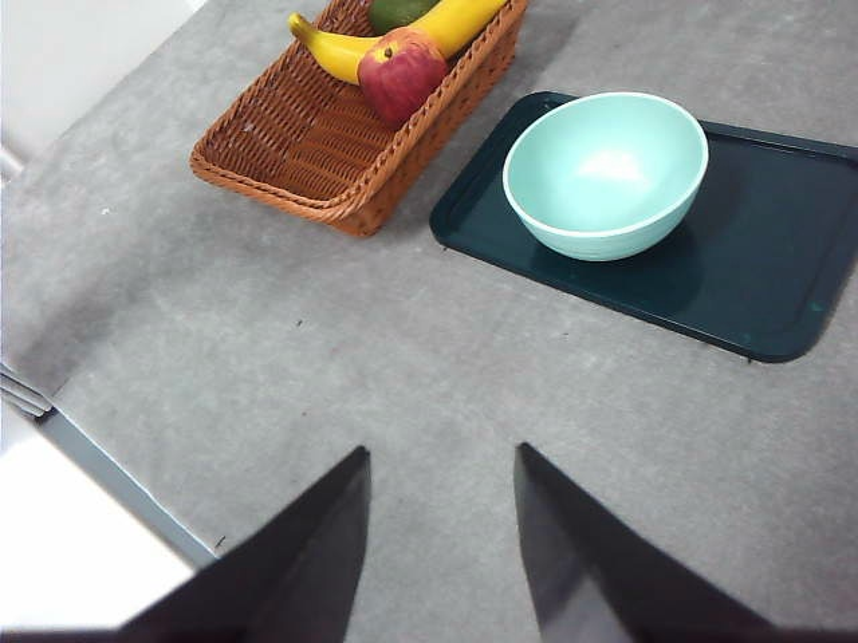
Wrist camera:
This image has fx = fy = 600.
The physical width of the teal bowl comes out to 0.120m.
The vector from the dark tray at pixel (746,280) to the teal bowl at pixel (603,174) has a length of 0.120m.
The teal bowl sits 0.421m from the camera.
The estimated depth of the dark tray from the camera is 0.360m.
